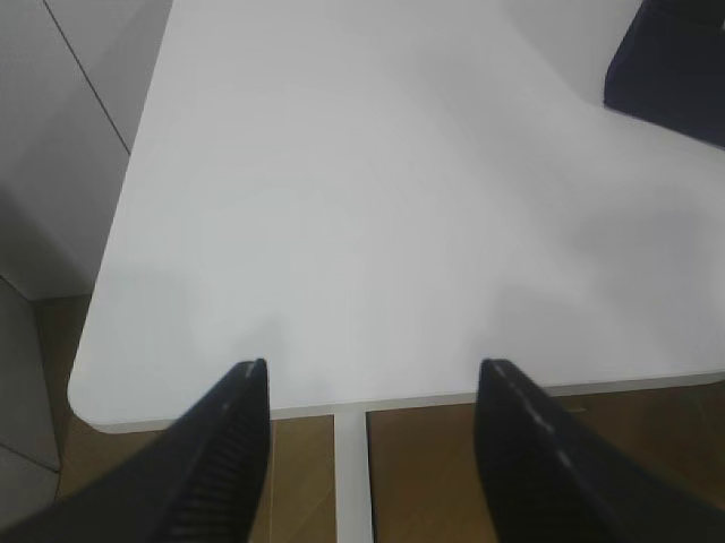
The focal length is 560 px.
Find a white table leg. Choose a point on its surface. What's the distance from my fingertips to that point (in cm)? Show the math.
Where the fingertips would meet: at (373, 399), depth ≈ 12.0 cm
White table leg: at (352, 481), depth ≈ 96.3 cm
Forward = object depth - fingertip depth = 96.3 - 12.0 = 84.3 cm
Right of the fingertips ≈ -1.9 cm
Down from the fingertips ≈ 36.1 cm
Straight-line distance = sqrt(forward^2 + right^2 + down^2) = sqrt(84.3^2 + (-1.9)^2 + 36.1^2) = 91.7 cm
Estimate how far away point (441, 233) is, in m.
0.397
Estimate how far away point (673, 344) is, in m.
0.334
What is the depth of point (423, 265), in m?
0.383
